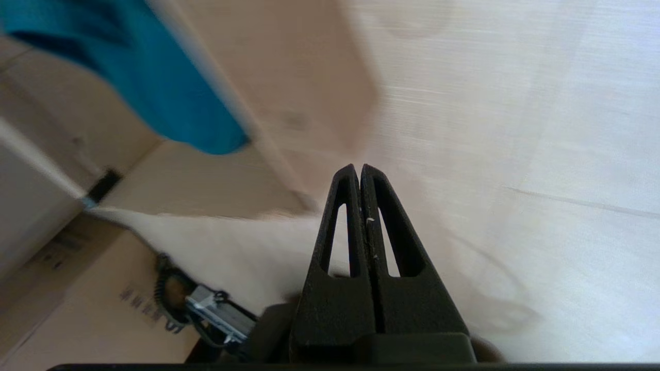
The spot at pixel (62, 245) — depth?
0.771m

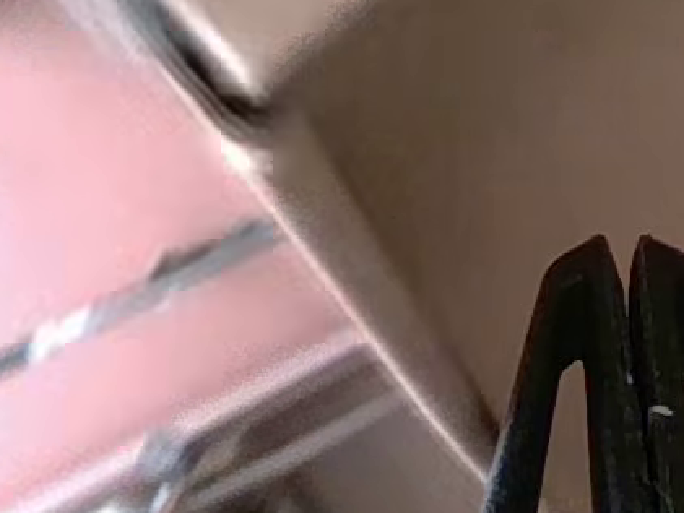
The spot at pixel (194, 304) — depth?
1.092m

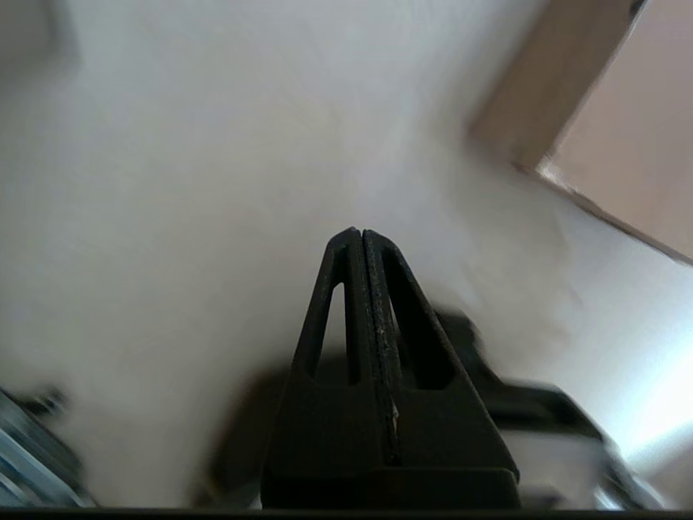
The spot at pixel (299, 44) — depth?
0.491m

